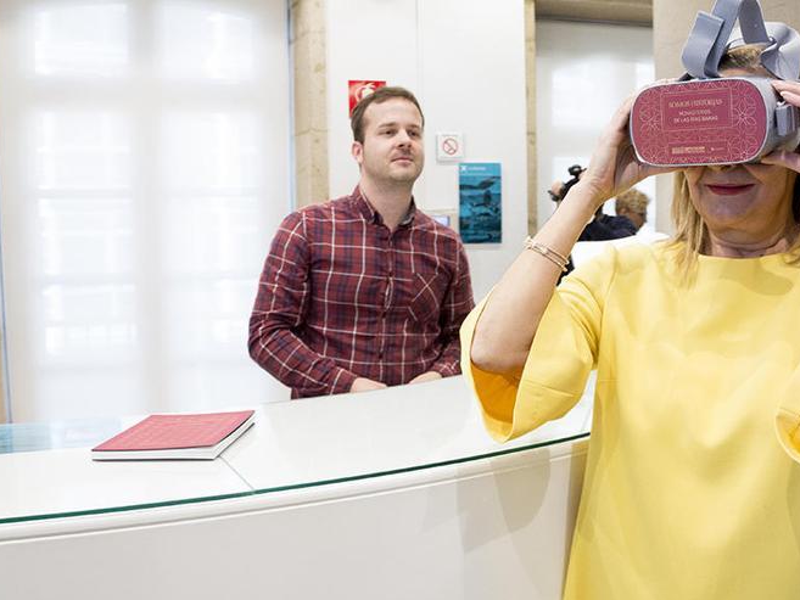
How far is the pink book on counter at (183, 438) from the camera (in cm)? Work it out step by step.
Endpoints: (98, 444), (240, 437)
Real size ≈ 22.7 cm
Size in the image = √((240 - 98)² + (444 - 437)²) = 142 px
Focal length ≈ 880 px
Distance = focal length · real size / size in the image = 880 · 22.7 / 142 = 140.7 cm
